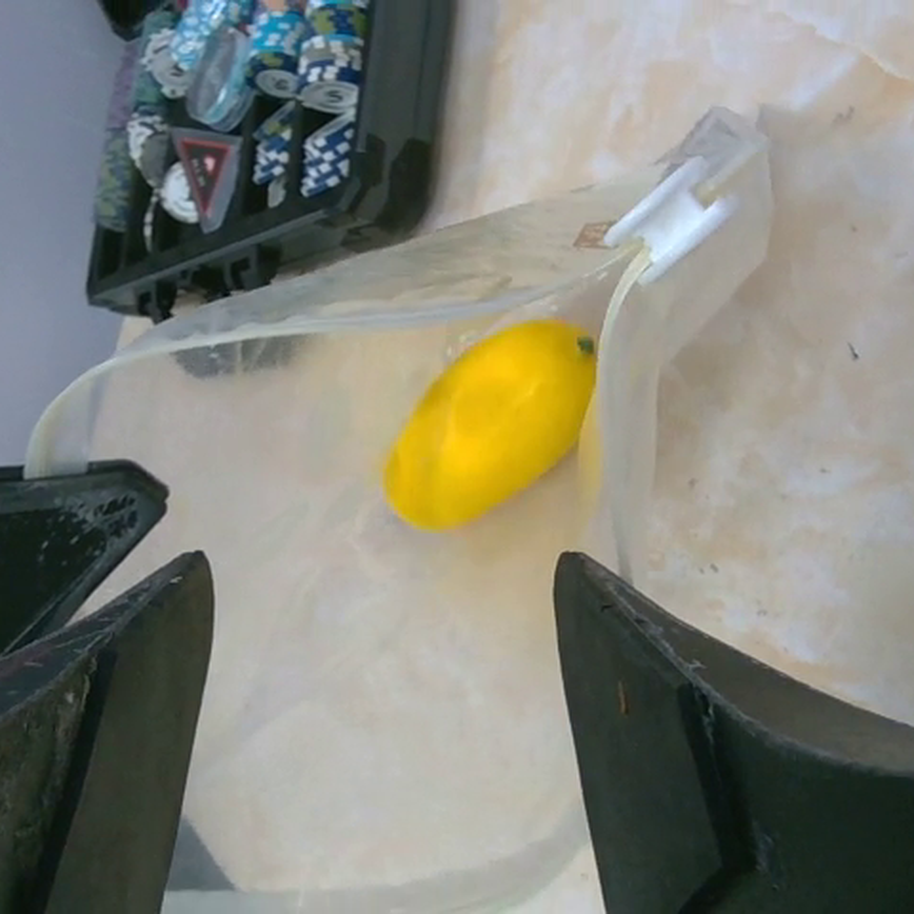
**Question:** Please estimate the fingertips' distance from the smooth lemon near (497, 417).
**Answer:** 0.172 metres.

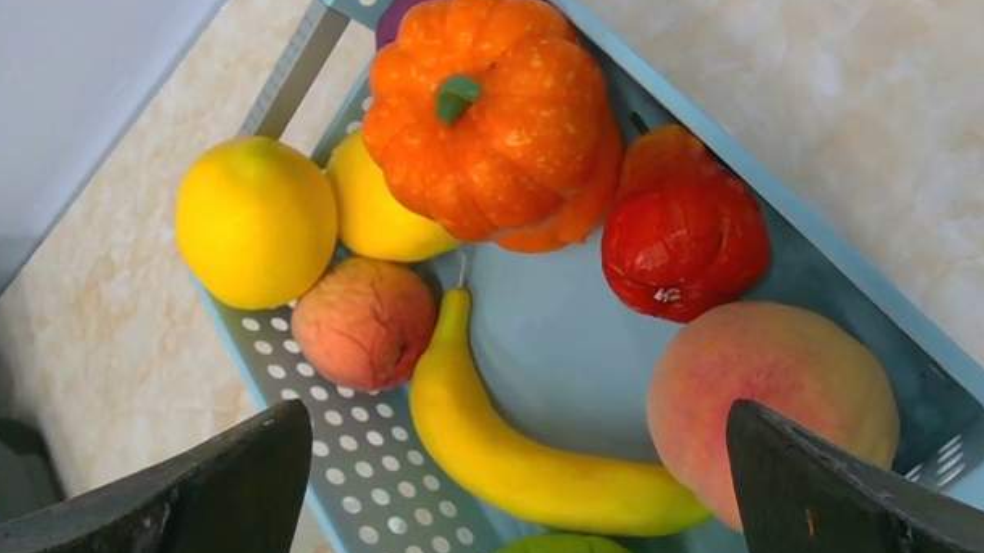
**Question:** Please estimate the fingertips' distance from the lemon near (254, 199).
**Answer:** 0.182 metres.

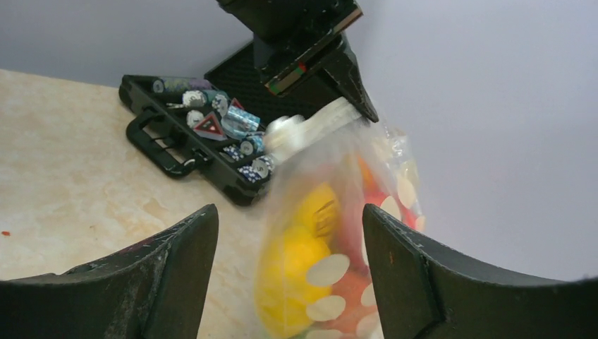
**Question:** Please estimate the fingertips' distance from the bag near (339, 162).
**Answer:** 0.079 metres.

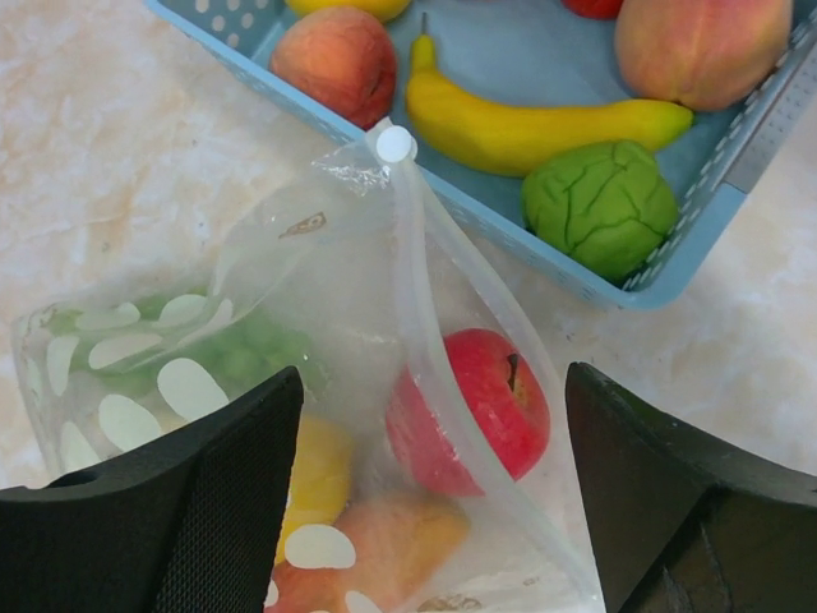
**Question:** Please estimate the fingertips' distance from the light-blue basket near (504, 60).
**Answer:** 0.243 metres.

